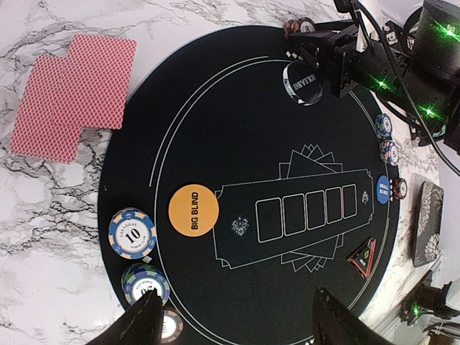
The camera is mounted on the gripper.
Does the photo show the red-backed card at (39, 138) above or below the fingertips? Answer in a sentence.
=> In the photo, the red-backed card at (39, 138) is above the fingertips.
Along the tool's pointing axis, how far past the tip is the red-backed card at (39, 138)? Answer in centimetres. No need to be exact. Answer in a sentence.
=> Projected onto the approach axis, the distance from the fingertips to the red-backed card at (39, 138) comes to 9 cm.
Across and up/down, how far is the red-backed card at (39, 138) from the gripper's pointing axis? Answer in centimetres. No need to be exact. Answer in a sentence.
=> The in-plane displacement from the gripper axis to the red-backed card at (39, 138) amounts to 16 cm left and 5 cm up.
